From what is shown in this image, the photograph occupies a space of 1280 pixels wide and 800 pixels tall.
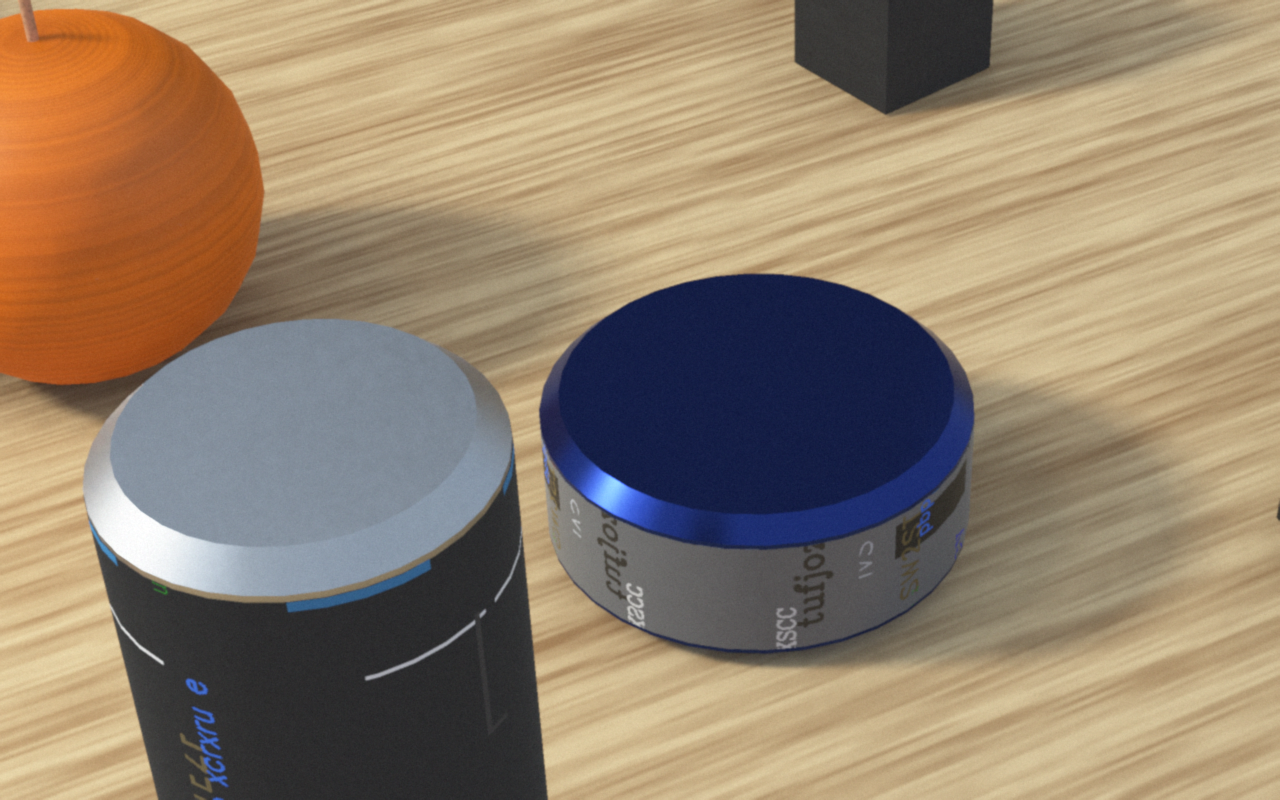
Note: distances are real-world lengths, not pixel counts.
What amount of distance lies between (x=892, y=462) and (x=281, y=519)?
0.597 feet

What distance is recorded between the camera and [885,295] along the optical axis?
20.86 inches

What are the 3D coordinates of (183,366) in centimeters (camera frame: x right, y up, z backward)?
(-5.8, 0.4, -29.3)

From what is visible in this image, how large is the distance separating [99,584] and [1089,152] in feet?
0.877

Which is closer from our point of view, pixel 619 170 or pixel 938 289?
pixel 938 289

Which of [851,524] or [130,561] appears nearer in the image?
[130,561]

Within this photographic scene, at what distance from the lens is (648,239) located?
552 mm

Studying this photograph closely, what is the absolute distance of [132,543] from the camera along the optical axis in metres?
0.270

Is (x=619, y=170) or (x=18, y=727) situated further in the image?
(x=619, y=170)

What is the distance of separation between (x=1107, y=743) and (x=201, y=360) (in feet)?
0.651

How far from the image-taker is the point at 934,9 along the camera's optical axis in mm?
584

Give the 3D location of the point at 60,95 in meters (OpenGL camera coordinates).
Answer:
(-0.118, 0.062, -0.470)

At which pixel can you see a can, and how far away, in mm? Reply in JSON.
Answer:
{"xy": [757, 462], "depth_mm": 429}

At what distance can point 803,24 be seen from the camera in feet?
1.985

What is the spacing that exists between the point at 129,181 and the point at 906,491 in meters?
0.171

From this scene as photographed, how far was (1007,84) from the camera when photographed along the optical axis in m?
0.603

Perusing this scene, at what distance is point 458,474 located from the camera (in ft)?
0.900

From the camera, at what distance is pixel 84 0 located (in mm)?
662
